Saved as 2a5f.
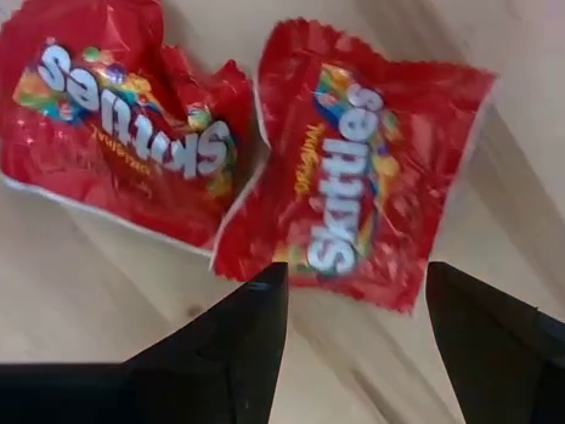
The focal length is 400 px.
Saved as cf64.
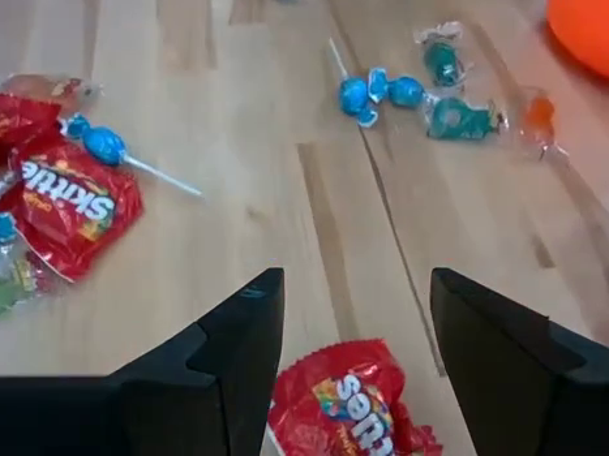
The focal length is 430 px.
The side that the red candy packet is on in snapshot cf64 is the left.
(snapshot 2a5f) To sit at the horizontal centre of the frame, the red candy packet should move left.
